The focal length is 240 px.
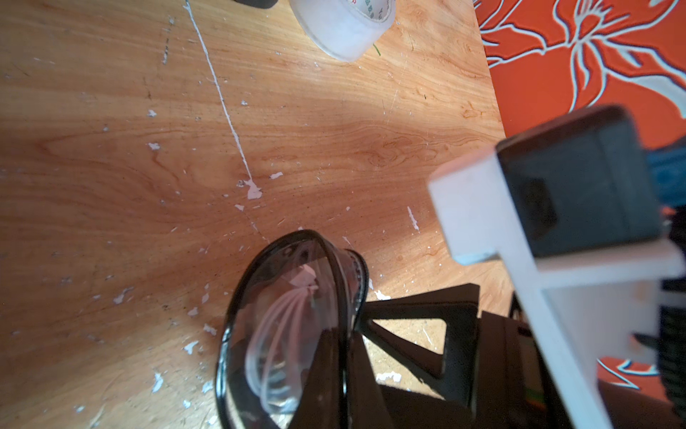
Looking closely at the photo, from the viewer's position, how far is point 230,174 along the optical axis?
0.16 metres

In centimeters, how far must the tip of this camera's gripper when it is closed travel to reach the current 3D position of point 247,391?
5.3

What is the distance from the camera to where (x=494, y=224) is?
0.217 feet

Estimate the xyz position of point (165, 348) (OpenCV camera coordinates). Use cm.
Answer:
(-9.5, 6.9, 12.5)

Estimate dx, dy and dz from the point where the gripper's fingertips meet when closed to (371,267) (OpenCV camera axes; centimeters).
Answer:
(2.2, 0.1, 12.4)

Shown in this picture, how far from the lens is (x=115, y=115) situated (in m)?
0.13

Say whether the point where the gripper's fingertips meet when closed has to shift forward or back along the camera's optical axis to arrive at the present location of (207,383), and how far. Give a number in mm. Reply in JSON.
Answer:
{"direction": "forward", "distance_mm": 38}

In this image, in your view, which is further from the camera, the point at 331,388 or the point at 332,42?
the point at 332,42

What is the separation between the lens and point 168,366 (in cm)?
12.5

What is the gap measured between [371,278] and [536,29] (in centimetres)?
64.2

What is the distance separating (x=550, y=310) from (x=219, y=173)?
0.17 m

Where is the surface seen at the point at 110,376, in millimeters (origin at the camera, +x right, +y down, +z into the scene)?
(-110, 74, 112)

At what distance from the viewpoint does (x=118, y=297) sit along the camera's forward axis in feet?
0.39

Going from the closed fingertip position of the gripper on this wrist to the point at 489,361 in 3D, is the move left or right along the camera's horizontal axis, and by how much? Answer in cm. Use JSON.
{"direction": "right", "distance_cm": 5.4}

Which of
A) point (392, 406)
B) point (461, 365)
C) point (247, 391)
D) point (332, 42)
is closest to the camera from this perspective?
point (392, 406)

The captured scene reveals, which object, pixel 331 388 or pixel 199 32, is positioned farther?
pixel 199 32

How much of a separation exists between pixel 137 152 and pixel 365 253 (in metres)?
0.17

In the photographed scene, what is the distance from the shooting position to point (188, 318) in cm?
13.3

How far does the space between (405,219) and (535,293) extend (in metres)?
0.20

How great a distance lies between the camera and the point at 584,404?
6.3 cm

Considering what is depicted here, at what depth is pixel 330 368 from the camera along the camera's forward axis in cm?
7.5

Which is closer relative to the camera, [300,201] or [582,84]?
[300,201]

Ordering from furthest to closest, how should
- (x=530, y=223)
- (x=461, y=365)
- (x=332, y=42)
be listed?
(x=332, y=42)
(x=461, y=365)
(x=530, y=223)

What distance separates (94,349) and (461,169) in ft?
0.56

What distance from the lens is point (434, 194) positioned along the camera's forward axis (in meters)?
0.07

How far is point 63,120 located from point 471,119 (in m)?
0.47

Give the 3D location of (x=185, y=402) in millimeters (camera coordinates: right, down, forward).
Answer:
(-85, 96, 127)
